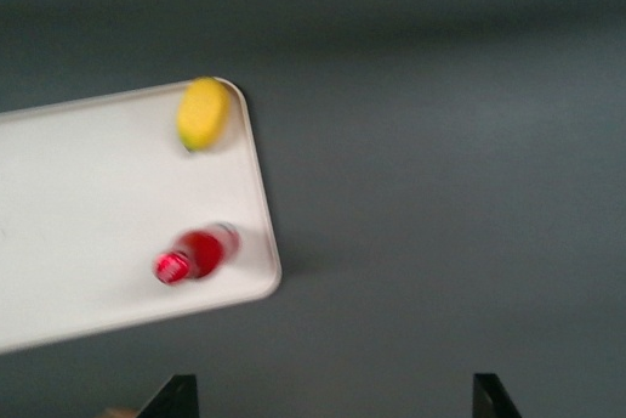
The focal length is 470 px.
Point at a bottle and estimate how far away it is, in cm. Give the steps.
Location: (199, 252)
Edges: (183, 235), (210, 273)
Span in pixels = √((210 - 183)² + (273 - 235)²) = 47 px
Physical span ≈ 4.6 cm
Depth = focal length × physical span / span in pixels = 470 × 4.6 / 47 = 46.0 cm
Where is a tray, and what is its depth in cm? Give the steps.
Location: (83, 187)
Edges: (82, 101), (127, 324)
Span in pixels = √((127 - 82)² + (324 - 101)²) = 227 px
Physical span ≈ 27.2 cm
Depth = focal length × physical span / span in pixels = 470 × 27.2 / 227 = 56.3 cm
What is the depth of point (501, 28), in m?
0.586
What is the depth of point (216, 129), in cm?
52.8
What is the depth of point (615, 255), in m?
0.627
